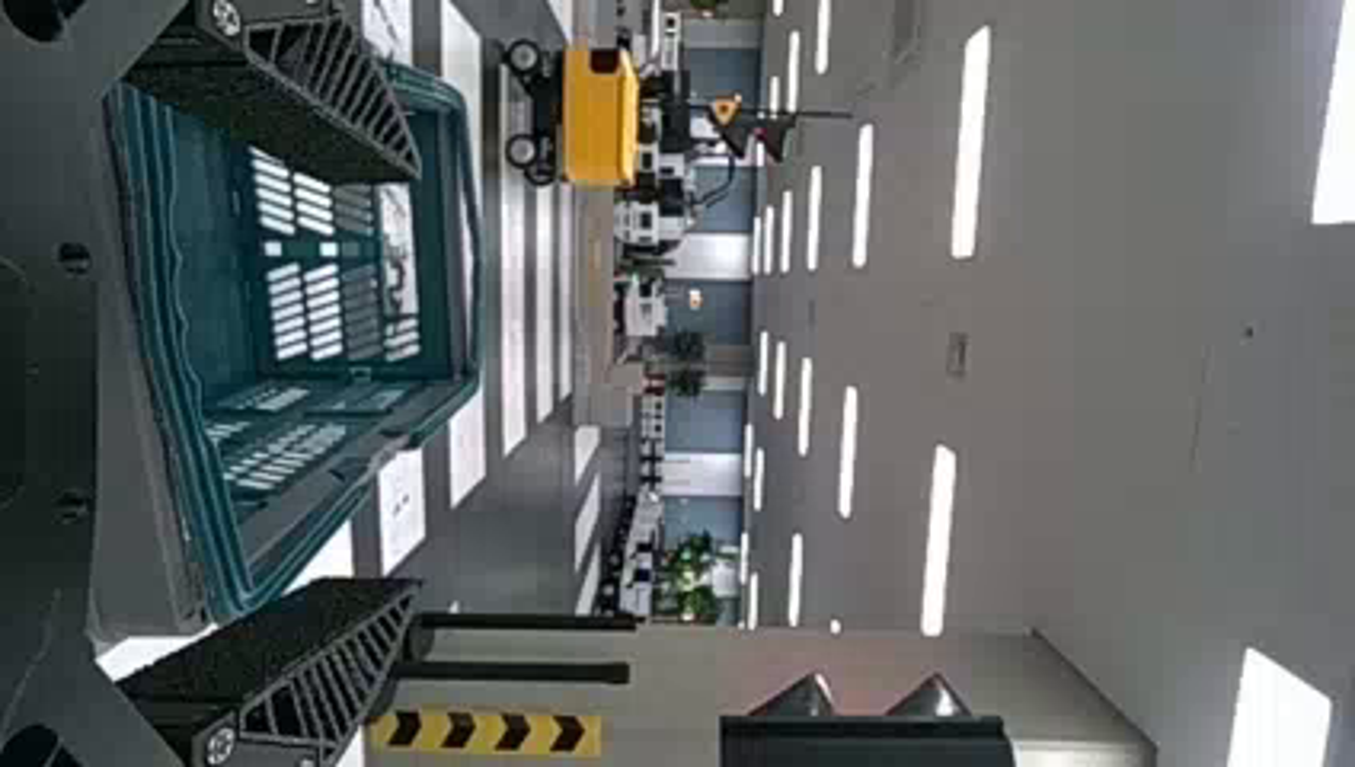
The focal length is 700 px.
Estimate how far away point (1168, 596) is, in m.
2.303
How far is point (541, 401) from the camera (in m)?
5.167
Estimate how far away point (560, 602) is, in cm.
620.1
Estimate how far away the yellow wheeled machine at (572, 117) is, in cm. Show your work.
Physical size ≈ 71.6 cm
Edges: (572, 49), (572, 180)
Size in the image = 180 - 49 = 131 px
Distance from the camera = focal length · physical size / size in the image = 700 · 71.6 / 131 = 382.6 cm
